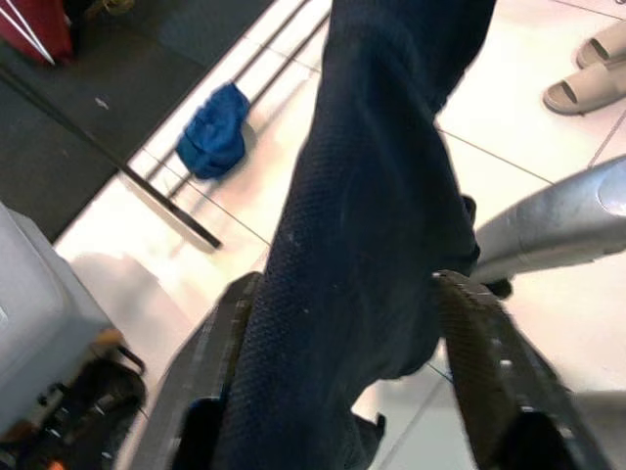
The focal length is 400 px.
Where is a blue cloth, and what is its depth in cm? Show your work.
Pixel: (211, 146)
Edges: (189, 169), (248, 101)
Size in pixels = √((248 - 189)² + (169 - 101)²) = 90 px
Physical size ≈ 25.1 cm
Distance from the camera = focal length · physical size / size in pixels = 400 · 25.1 / 90 = 111.6 cm
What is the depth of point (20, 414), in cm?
84.7
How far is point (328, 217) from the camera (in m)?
0.08
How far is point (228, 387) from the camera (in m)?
0.07
